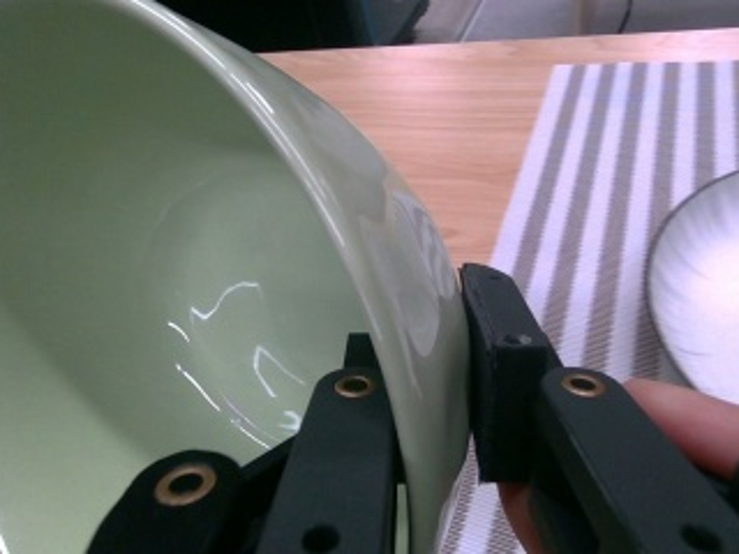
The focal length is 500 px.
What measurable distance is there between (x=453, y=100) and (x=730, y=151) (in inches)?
8.13

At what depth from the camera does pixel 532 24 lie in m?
1.709

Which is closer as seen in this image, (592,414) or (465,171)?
(592,414)

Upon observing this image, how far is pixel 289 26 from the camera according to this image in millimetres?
1341

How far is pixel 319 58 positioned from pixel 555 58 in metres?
0.246

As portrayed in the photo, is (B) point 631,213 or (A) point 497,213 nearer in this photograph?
(B) point 631,213

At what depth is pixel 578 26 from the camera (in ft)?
4.820

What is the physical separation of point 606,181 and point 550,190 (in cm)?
3.4

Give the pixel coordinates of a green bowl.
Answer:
(144, 266)

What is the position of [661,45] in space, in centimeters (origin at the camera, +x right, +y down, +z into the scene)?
(23.4, -18.6, 38.5)

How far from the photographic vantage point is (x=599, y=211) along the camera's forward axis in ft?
0.967

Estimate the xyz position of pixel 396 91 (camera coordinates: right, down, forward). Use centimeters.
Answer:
(2.4, -16.7, 44.9)

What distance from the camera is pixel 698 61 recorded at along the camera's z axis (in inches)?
14.17

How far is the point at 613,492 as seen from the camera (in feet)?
0.163

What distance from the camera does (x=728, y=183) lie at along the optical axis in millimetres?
241

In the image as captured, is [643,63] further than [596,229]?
Yes

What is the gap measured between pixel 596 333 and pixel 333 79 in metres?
0.367

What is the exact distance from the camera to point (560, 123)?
358 millimetres
